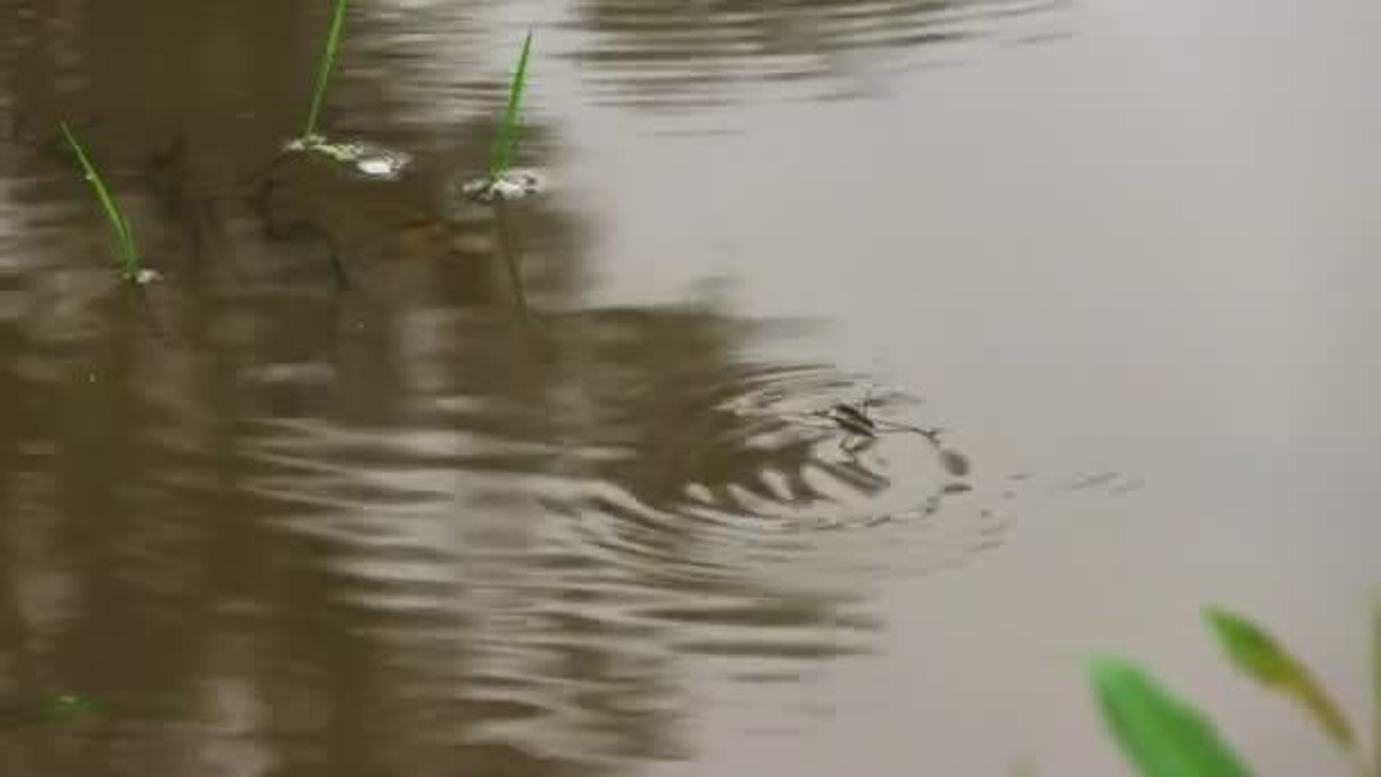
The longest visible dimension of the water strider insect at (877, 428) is 2.3cm.
